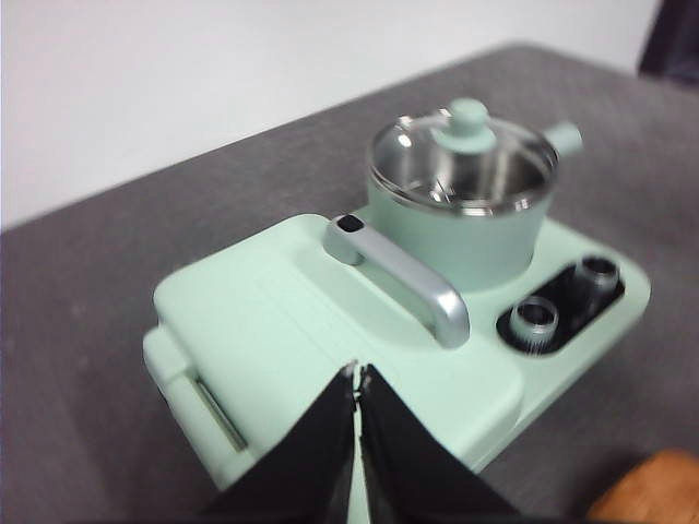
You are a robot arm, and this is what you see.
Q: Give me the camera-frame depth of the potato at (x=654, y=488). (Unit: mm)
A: About 297 mm
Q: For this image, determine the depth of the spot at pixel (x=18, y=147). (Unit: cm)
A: About 56.8 cm
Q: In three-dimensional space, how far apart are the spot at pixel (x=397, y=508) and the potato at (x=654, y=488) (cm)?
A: About 30.2 cm
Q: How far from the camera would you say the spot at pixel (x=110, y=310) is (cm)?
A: About 49.5 cm
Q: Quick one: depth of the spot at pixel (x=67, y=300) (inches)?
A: About 20.0 in
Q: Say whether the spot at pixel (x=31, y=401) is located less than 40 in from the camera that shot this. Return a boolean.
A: True
